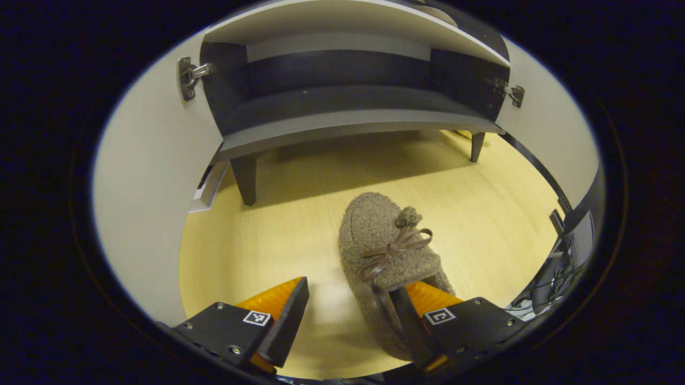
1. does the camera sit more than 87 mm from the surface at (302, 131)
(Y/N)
Y
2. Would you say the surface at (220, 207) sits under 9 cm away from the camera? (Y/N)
N
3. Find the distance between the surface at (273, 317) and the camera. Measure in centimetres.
Depth: 6.8 cm.
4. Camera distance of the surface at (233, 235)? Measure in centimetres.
19.0 cm from the camera.
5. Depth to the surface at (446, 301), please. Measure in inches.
Approximately 2.8 in.
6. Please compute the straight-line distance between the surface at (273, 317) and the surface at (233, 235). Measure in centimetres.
About 16.4 cm, straight-line.
